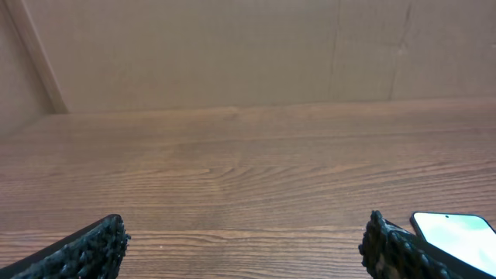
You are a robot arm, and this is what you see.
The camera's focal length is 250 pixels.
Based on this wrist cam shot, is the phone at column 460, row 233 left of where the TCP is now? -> no
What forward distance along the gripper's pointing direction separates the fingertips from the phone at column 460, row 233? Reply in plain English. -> Depth-wise, along the approach, the phone at column 460, row 233 lies in front of the fingers by 125 millimeters.
